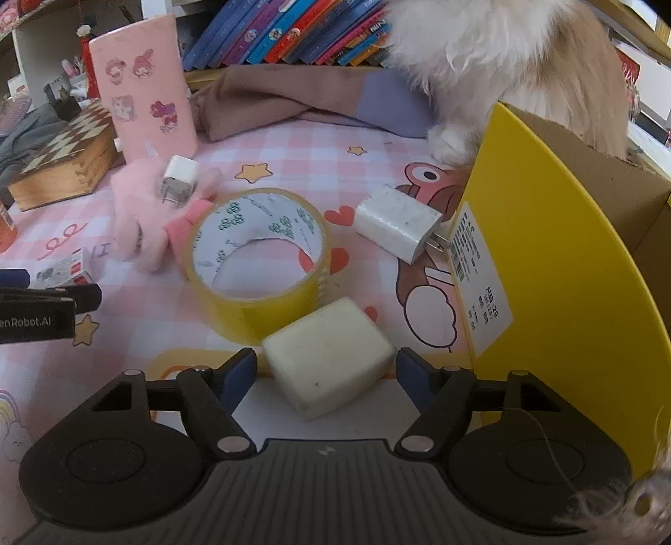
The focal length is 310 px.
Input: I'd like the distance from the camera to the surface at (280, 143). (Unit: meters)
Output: The depth is 0.315 meters.
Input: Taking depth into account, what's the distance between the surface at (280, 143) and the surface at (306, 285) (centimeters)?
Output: approx 22.7 centimeters
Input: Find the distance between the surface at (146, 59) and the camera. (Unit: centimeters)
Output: 18.8 centimeters or so.
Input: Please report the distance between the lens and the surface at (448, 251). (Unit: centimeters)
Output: Maybe 21.3 centimeters.
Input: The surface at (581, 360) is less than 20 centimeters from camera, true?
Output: Yes.
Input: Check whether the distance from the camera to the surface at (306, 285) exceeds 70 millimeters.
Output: Yes.
